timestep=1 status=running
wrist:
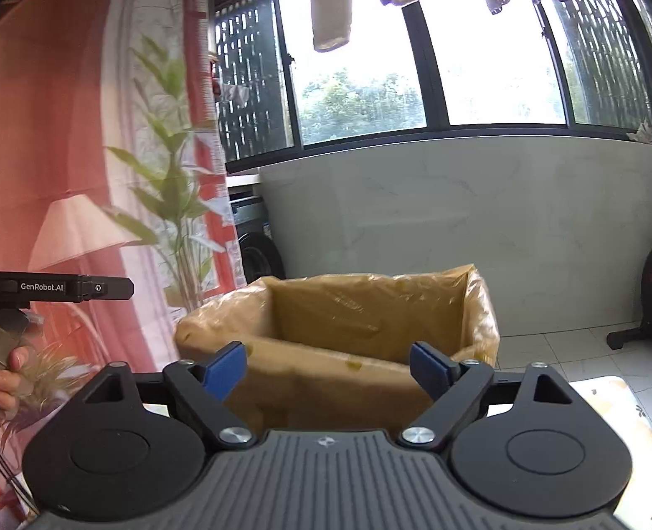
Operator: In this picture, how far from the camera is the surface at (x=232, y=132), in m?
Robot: approximately 1.76 meters
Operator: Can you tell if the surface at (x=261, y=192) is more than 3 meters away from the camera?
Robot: no
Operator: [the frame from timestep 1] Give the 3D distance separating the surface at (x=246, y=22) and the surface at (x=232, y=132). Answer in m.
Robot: approximately 0.78 meters
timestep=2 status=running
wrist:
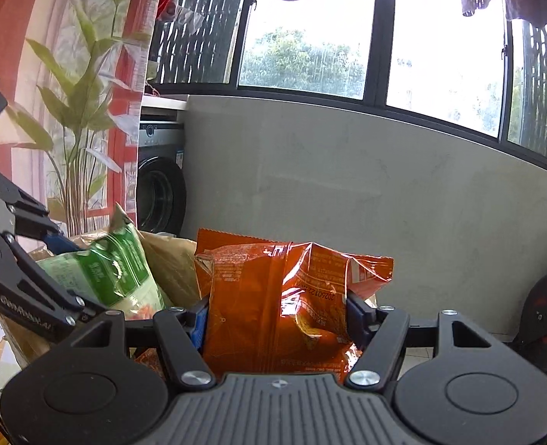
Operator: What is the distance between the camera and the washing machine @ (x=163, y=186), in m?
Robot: approximately 1.26 meters
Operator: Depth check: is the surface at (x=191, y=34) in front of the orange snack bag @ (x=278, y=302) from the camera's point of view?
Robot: no
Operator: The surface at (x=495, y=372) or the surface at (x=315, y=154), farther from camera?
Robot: the surface at (x=315, y=154)
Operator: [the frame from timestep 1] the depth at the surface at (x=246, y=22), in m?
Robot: approximately 1.51 meters
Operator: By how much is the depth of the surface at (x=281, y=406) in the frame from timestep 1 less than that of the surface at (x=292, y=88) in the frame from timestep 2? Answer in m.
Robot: 1.12 meters
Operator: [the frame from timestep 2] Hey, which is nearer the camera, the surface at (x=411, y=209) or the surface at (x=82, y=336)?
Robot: the surface at (x=82, y=336)
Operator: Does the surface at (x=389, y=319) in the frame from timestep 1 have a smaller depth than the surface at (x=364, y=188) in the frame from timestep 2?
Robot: yes
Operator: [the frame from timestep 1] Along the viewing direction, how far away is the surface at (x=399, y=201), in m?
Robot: approximately 1.37 meters
